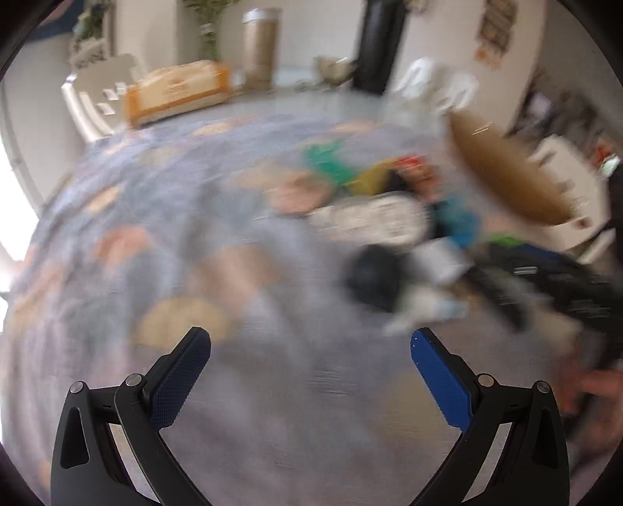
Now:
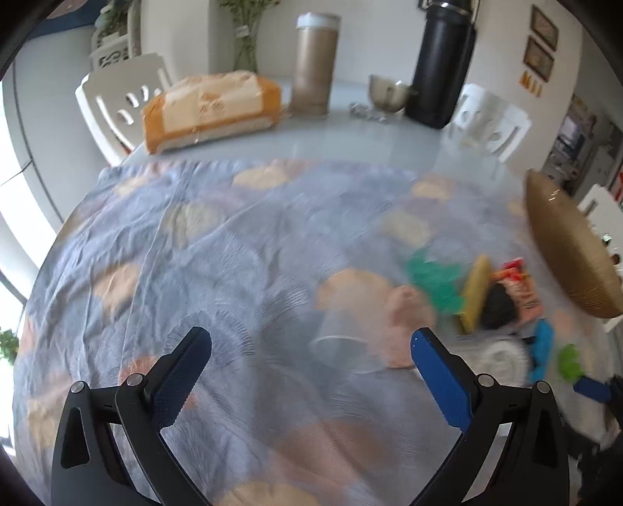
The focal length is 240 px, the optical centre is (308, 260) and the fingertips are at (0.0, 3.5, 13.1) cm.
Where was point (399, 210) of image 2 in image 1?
[319, 138]
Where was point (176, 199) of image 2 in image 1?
[150, 148]
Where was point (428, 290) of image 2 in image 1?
[329, 174]
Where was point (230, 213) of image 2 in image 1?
[189, 148]
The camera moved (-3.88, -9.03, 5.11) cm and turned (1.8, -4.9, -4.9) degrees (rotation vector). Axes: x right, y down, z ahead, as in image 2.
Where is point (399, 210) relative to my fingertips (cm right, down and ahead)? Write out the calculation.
Same point in image 1: (319, 138)
Lens distortion: too large to triangulate
Depth by eye ≈ 21.9 cm
Right of the camera ≈ 8.9 cm
Down from the camera ≈ -4.9 cm
Offset = (right, down, depth) - fingertips = (8.9, -4.9, 21.9) - (0.0, 3.5, 13.1) = (8.9, -8.4, 8.8) cm
Between the fingers? no
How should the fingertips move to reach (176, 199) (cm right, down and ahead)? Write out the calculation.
Same point in image 1: (150, 148)
Lens distortion: too large to triangulate
Depth by eye ≈ 19.8 cm
Right of the camera ≈ -12.5 cm
Down from the camera ≈ -5.7 cm
Offset = (right, down, depth) - fingertips = (-12.5, -5.7, 19.8) - (0.0, 3.5, 13.1) = (-12.5, -9.2, 6.7) cm
Between the fingers? no
